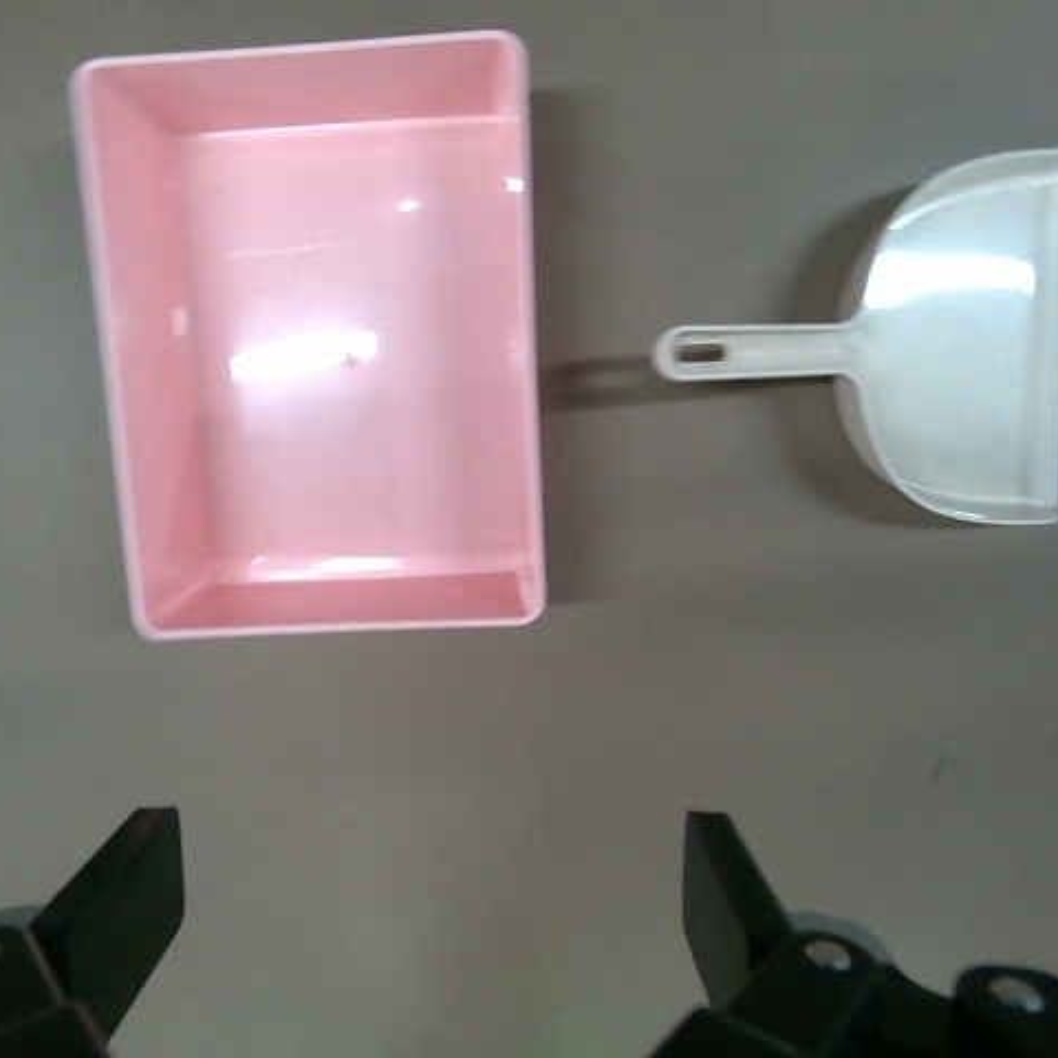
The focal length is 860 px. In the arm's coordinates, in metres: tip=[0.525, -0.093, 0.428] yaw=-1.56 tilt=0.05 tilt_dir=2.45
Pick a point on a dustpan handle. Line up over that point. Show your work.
Dustpan handle: pixel (693, 353)
Going straight down, the gripper lands at: (492, 550)
Gap right in the picture ≈ 0.121 m
Gap up in the picture ≈ 0.127 m
Picture right, in the arm's axes = (cos(yaw), sin(yaw)) = (cos(-1.56), sin(-1.56)) = (0.011, -1.000)
Picture up, in the arm's axes = (-sin(yaw), cos(yaw)) = (1.000, 0.011)
Move = gap right × picture right + gap up × picture up = 0.121 × (0.011, -1.000) + 0.127 × (1.000, 0.011) = (0.128, -0.120) m
Target = tip + move = (0.525, -0.093) + (0.128, -0.120) = (0.653, -0.213) m
Distance to move = √(0.128² + (-0.120)²) = 0.175 m
Already lined up (within 0.02 m)? 0.175 ≥ 0.02, so no
